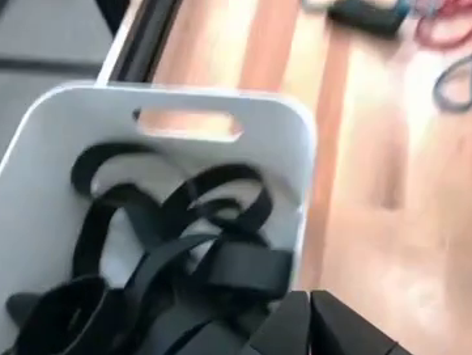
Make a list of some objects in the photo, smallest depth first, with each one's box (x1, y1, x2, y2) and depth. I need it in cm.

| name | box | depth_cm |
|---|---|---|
| black strap | [205, 242, 293, 303] | 17.7 |
| black strap | [124, 234, 218, 310] | 19.1 |
| black strap | [72, 183, 162, 278] | 21.9 |

